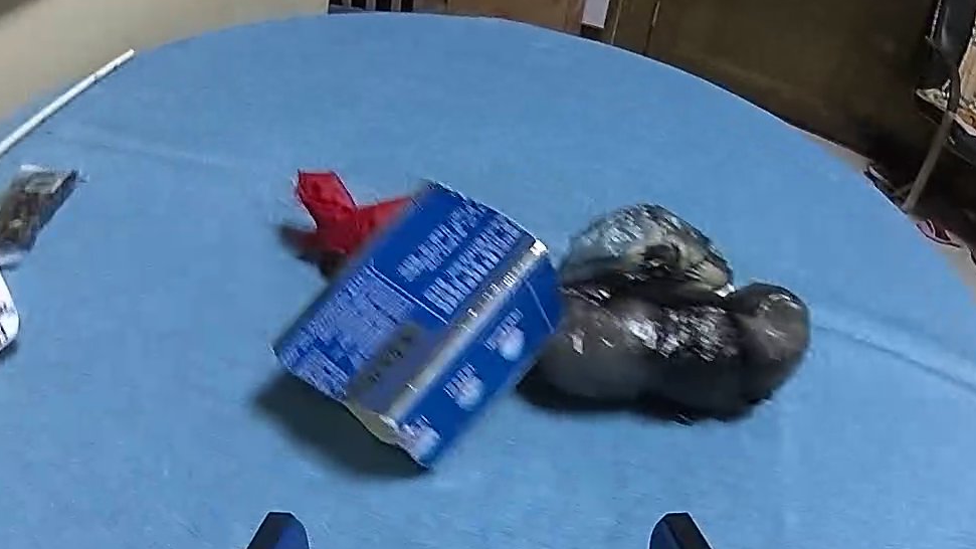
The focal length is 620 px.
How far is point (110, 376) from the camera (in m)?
0.24
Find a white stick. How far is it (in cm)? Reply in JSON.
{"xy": [15, 137], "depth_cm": 37.7}
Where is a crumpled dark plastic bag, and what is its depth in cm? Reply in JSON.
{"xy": [677, 319], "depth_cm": 23.9}
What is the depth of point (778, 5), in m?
1.96
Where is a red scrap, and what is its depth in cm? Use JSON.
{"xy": [341, 213], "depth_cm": 28.7}
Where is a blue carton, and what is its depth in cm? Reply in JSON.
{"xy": [421, 329], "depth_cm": 21.0}
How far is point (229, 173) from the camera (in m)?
0.36
